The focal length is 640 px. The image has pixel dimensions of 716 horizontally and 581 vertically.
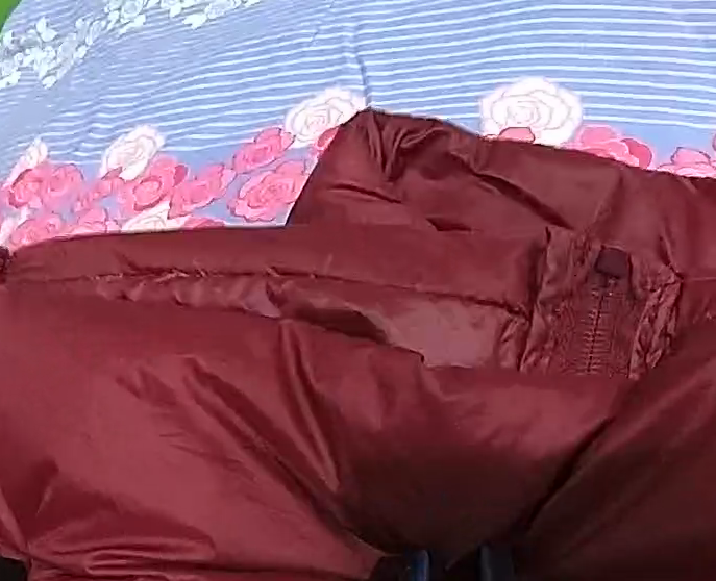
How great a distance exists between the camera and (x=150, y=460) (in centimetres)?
12.6

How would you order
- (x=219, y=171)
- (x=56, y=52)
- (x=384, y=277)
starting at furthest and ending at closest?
(x=56, y=52)
(x=219, y=171)
(x=384, y=277)

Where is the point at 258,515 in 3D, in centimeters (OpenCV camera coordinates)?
(-2.0, 4.3, 12.0)

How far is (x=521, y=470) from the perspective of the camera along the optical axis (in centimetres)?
10.8

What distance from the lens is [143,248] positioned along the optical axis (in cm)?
16.9

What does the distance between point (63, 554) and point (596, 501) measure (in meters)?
0.116

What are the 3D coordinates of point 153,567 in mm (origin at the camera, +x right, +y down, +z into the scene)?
(-44, 55, 119)

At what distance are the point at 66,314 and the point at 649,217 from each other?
5.88 inches

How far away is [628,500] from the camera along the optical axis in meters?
0.097

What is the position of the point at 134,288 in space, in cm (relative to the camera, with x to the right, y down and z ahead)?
(-5.8, -0.2, 16.0)

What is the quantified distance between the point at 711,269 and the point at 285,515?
0.110 metres

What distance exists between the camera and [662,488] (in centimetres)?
9.3

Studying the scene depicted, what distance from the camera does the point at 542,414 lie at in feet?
0.357

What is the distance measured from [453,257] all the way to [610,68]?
14.7 centimetres

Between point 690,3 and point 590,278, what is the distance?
18.1cm

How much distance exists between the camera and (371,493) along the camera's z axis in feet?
0.383

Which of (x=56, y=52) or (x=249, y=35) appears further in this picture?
(x=56, y=52)

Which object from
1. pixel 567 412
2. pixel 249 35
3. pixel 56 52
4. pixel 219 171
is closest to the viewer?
pixel 567 412

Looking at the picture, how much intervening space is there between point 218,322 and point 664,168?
0.162 meters

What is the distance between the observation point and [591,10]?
24.9 centimetres

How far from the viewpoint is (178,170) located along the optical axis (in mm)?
289

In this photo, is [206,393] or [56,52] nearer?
[206,393]

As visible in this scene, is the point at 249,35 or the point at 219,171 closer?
the point at 219,171
